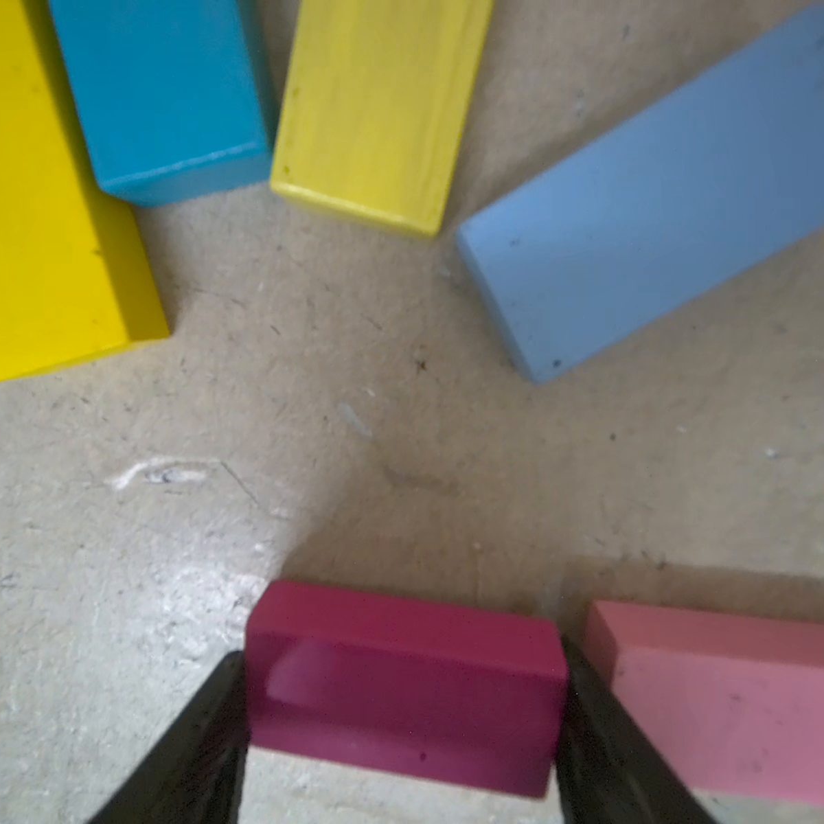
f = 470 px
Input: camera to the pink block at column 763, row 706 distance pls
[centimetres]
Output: About 8.7cm
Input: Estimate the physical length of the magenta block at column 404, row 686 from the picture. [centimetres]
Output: About 5.9cm
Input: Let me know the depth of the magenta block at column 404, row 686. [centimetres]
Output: About 8.6cm
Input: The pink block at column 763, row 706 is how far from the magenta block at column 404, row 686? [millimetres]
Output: About 68mm
